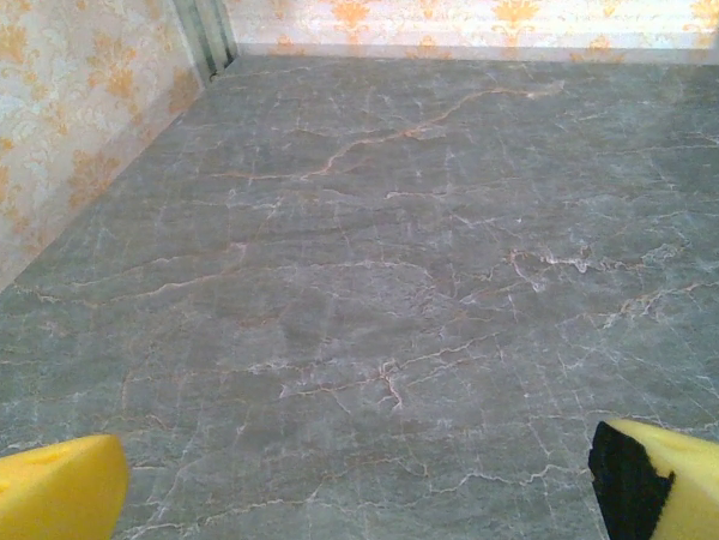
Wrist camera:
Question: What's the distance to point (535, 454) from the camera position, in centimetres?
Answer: 17.0

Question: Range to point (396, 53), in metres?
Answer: 0.414

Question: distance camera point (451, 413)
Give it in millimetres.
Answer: 183

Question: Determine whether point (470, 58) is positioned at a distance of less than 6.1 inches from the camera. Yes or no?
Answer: No

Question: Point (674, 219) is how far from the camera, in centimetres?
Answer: 24.1

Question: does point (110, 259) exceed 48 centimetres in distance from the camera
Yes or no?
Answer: No

